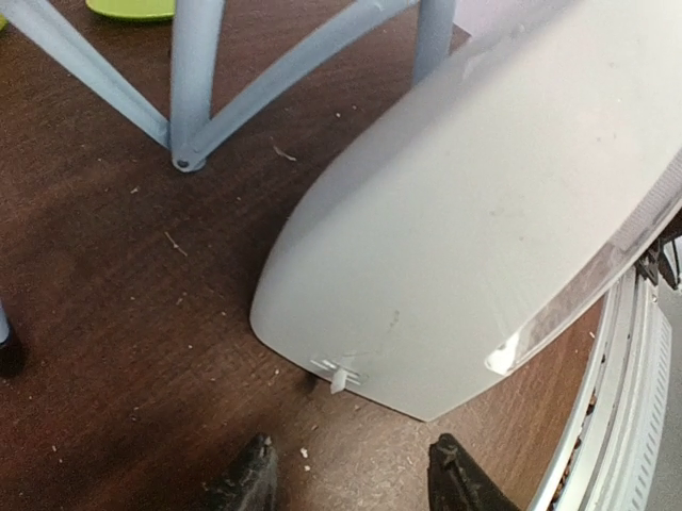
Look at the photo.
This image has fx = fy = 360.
**Find the depth of pixel (81, 311).
1. 13 cm
2. 3 cm
3. 7 cm**
1. 13 cm

**Distance of pixel (287, 471) from the lens?
1. 30 cm
2. 14 cm
3. 64 cm**
2. 14 cm

**Say the depth of pixel (268, 216).
1. 19 cm
2. 9 cm**
1. 19 cm

**Not the pixel distance, the real one: how far is pixel (54, 258) from pixel (177, 396)?
1. 5 cm
2. 3 cm
3. 10 cm**
3. 10 cm

**depth of pixel (177, 396)
1. 29 cm
2. 13 cm
3. 3 cm
4. 6 cm**
2. 13 cm

**What's the straight distance from pixel (155, 392) over to pixel (81, 311)?
1. 2 cm
2. 9 cm
3. 5 cm
4. 3 cm**
3. 5 cm

